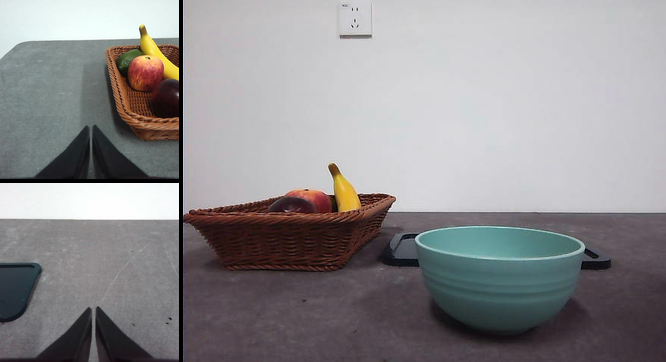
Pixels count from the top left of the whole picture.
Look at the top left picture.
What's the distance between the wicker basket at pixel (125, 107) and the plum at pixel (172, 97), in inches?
3.0
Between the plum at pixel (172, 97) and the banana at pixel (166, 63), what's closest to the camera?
plum
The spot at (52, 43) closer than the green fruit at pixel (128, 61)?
No
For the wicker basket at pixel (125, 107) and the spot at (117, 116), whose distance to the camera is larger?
spot at (117, 116)
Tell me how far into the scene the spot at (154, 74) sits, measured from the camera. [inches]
12.6
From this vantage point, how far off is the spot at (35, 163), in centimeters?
23.2
